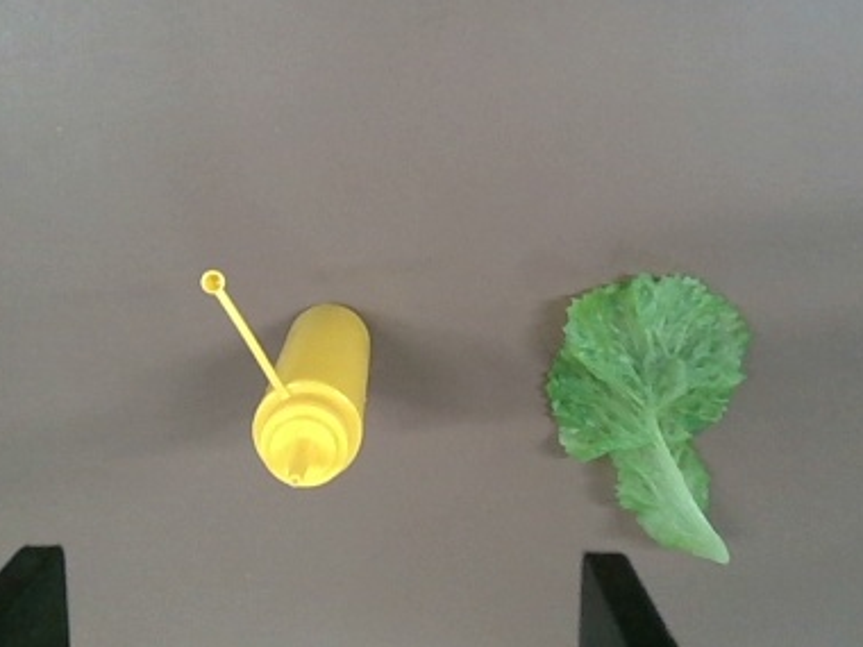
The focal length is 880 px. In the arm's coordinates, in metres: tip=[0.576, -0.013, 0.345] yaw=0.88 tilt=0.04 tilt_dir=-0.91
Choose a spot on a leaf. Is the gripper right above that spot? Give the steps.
Leaf: at (648, 364)
Spot straight below the gripper: (370, 262)
Gap right in the image ≈ 0.156 m
Gap up in the image ≈ -0.057 m
Image right, in the arm's axes = (cos(yaw), sin(yaw)) = (cos(0.88), sin(0.88)) = (0.637, 0.771)
Image up, in the arm's axes = (-sin(yaw), cos(yaw)) = (-0.771, 0.637)
Move = gap right × image right + gap up × image up = 0.156 × (0.637, 0.771) + (-0.057) × (-0.771, 0.637) = (0.143, 0.084) m
Target = tip + move = (0.576, -0.013) + (0.143, 0.084) = (0.719, 0.071) m
Length of the move = √(0.143² + 0.084²) = 0.166 m
Lined up (within 0.02 m)? 0.166 ≥ 0.02, so no
